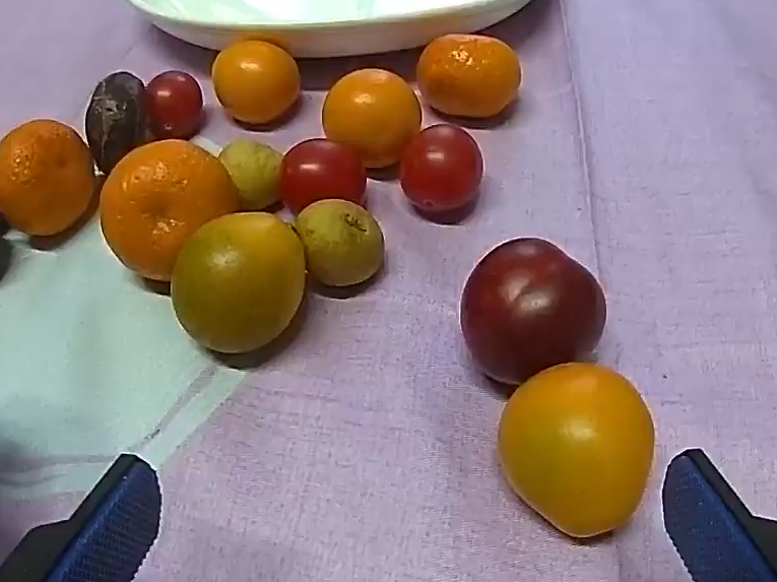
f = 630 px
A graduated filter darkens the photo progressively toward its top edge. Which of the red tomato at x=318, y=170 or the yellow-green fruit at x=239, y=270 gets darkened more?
the red tomato
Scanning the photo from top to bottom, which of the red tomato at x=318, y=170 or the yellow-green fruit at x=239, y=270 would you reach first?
the red tomato
